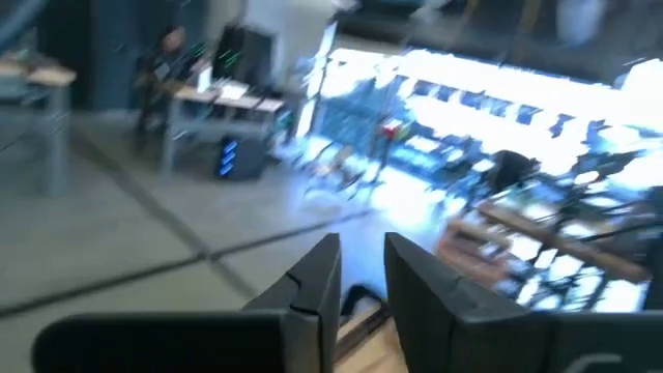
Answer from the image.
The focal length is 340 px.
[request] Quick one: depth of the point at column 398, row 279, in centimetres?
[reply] From the viewpoint of this photo, the point at column 398, row 279 is 8.5 centimetres away.
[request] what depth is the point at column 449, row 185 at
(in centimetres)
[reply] Seen from the camera, the point at column 449, row 185 lies at a depth of 407.7 centimetres.
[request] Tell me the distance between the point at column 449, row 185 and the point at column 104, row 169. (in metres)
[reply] As the crow flies, the point at column 449, row 185 to the point at column 104, row 169 is 3.626 metres.
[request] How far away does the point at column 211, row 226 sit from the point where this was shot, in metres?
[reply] The estimated depth of the point at column 211, row 226 from the camera is 2.563 metres.
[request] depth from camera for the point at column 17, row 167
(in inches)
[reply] Looking through the camera, the point at column 17, row 167 is about 100.7 inches away.
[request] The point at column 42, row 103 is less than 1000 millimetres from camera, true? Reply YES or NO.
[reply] NO
